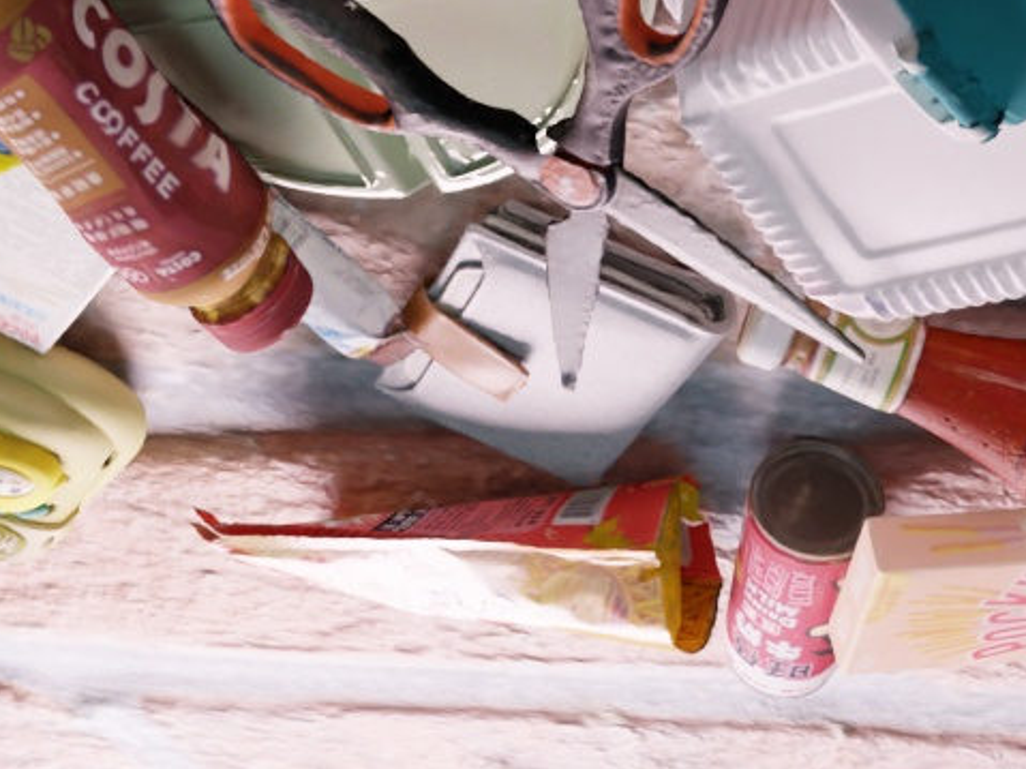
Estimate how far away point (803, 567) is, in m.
0.784
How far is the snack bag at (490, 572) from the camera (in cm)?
84.0
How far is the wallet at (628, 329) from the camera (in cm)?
73.9
